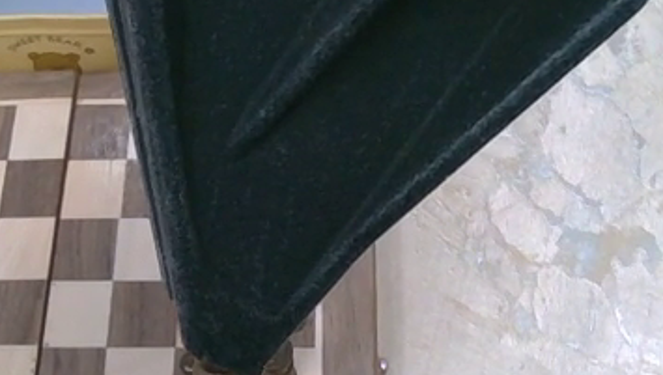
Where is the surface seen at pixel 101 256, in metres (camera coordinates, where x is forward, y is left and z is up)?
(0.353, 0.103, -0.031)

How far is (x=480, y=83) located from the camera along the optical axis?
3.97 inches

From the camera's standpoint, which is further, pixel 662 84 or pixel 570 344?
pixel 662 84

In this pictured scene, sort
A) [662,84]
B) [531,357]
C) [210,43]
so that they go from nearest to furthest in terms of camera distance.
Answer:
[210,43] → [531,357] → [662,84]

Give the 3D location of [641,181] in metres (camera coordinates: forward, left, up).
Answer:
(0.397, -0.149, 0.002)

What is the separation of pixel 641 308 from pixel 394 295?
0.112 metres

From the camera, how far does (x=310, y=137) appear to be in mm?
102

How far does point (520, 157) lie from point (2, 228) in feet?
0.816

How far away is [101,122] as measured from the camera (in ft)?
1.265

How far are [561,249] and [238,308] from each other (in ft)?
0.974

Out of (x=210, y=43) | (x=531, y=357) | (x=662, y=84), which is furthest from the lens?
(x=662, y=84)

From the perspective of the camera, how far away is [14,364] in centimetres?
33.0

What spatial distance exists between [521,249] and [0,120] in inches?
10.12

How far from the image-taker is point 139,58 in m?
0.091

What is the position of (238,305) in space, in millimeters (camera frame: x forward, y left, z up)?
(109, 13, -16)

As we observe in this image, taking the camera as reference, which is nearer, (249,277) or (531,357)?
(249,277)

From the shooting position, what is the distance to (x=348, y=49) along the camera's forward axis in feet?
0.325

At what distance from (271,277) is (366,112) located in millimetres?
25

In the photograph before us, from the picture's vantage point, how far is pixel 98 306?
0.342 meters

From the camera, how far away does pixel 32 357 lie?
0.331 meters

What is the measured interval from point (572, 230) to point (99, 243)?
220 millimetres

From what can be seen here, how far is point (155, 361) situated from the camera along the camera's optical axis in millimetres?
330
